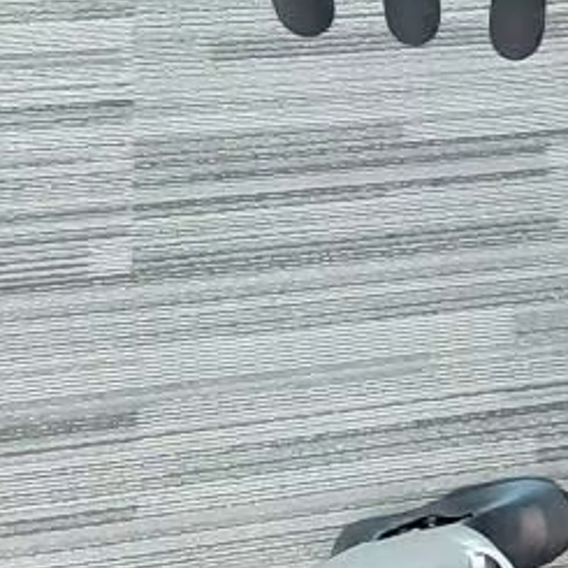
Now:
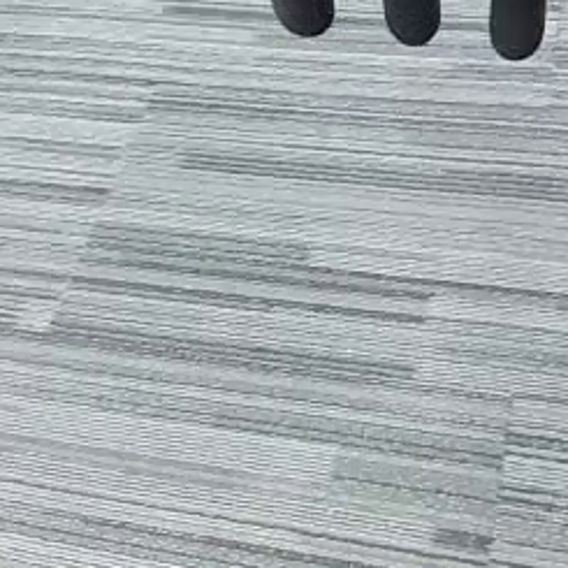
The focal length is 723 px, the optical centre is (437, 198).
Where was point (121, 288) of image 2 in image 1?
[202, 205]
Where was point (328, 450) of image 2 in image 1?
[500, 310]
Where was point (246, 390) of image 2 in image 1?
[395, 276]
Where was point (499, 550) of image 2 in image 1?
out of view
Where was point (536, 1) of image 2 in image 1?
on the gripper
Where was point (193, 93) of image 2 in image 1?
out of view
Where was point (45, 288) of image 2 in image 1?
[104, 225]
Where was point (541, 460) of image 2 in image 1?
out of view
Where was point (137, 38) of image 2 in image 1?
out of view
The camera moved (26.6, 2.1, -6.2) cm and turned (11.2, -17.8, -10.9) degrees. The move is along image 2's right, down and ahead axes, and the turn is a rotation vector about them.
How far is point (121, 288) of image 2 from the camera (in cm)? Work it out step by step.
Match in image 1: (202, 205)
Lens distortion: small
Without the rotation = (202, 205) rotated by (-11.2, 17.8, 10.9) degrees = (421, 322)
Parallax in x = 421 - 121 = 300 px
Pixels from centre = 421 - 437 = -16 px
Depth = (focal length * move right - pixels from centre * move ahead) / parallax = (723 * 26.6 - (-16) * (-6.2)) / 300 = (19231.8 - 99.2) / 300 = 19132.6 / 300 = 63.8 cm
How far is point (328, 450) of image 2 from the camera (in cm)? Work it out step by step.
Match in image 1: (500, 310)
Lens distortion: small
Without the rotation = (500, 310) rotated by (-11.2, 17.8, 10.9) degrees = (709, 511)
Parallax in x = 709 - 328 = 381 px
Pixels from centre = 709 - 437 = 272 px
Depth = (focal length * move right - pixels from centre * move ahead) / parallax = (723 * 26.6 - 272 * (-6.2)) / 381 = (19231.8 - (-1686.4)) / 381 = 20918.2 / 381 = 54.9 cm
